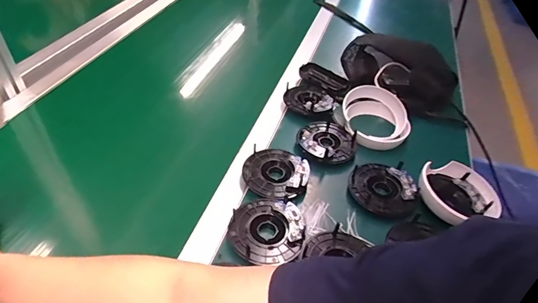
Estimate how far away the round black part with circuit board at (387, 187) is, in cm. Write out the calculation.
Edges: (347, 190), (418, 190)
Physical span ≈ 10.9 cm
Apparent span = 418 - 347 = 71 px
Focal length ≈ 360 px
Depth = focal length × physical span / apparent span = 360 × 10.9 / 71 = 55.3 cm
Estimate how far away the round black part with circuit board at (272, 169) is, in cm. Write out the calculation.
Edges: (242, 168), (308, 181)
Physical span ≈ 10.4 cm
Apparent span = √((308 - 242)² + (181 - 168)²) = 67 px
Depth = focal length × physical span / apparent span = 360 × 10.4 / 67 = 55.9 cm
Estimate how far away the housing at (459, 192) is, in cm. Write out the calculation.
Edges: (419, 192), (496, 193)
Physical span ≈ 11.8 cm
Apparent span = √((496 - 419)² + (193 - 192)²) = 77 px
Depth = focal length × physical span / apparent span = 360 × 11.8 / 77 = 55.2 cm
